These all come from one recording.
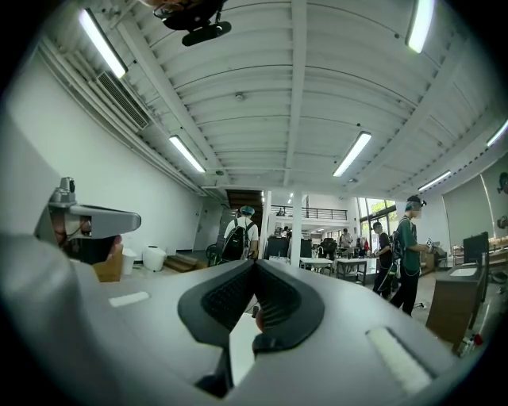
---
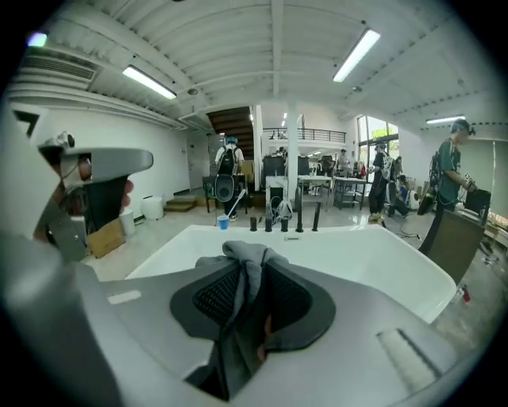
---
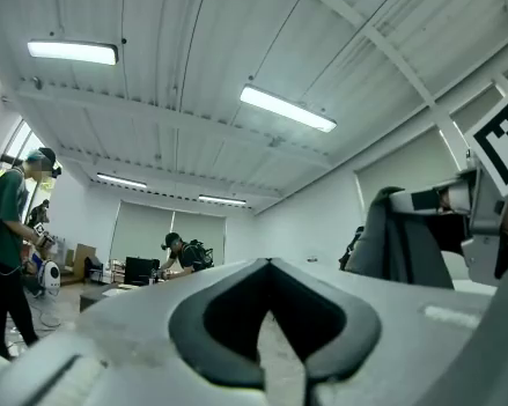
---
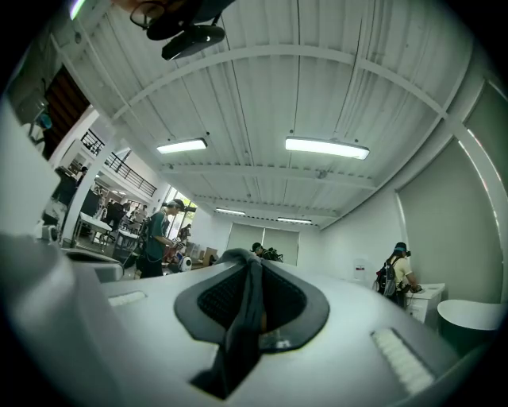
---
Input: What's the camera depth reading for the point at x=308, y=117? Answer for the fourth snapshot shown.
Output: 4.3 feet.
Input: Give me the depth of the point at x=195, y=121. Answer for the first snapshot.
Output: 5.5 feet.
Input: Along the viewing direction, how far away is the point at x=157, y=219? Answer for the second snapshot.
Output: 7.5 feet.
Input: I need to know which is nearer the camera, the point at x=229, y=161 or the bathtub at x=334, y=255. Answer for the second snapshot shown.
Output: The bathtub at x=334, y=255.
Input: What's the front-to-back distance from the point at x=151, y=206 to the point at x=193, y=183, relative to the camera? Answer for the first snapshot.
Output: 4.0 feet.
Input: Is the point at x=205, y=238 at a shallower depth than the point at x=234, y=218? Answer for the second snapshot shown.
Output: Yes.
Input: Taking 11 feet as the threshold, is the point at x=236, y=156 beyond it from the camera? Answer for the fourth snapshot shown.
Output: No.
